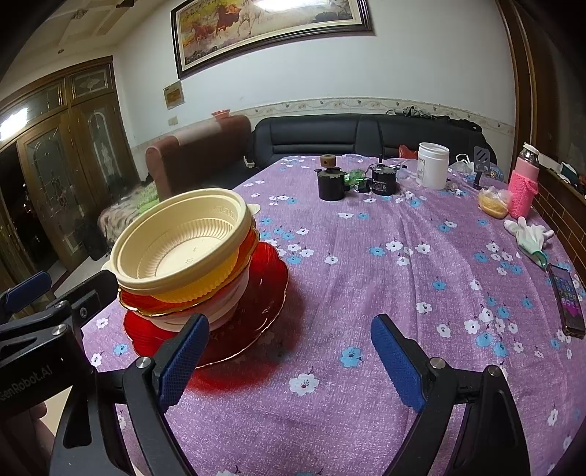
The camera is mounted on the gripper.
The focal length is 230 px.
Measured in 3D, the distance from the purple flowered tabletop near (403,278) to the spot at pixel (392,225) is 0.124 m.
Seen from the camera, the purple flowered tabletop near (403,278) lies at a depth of 0.268 m.
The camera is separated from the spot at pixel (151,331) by 0.205 m.
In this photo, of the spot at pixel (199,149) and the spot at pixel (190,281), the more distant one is the spot at pixel (199,149).
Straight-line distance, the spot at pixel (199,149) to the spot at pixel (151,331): 1.448 m.
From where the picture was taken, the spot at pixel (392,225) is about 0.357 m away.
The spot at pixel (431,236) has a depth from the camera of 0.306 m.
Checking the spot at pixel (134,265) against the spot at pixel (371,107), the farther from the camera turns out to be the spot at pixel (371,107).
